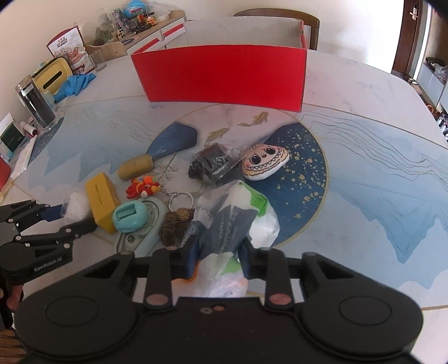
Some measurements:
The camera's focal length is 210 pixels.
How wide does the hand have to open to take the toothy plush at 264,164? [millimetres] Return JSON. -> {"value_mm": 52}
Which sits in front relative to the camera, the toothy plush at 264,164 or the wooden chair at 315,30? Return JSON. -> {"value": "toothy plush"}
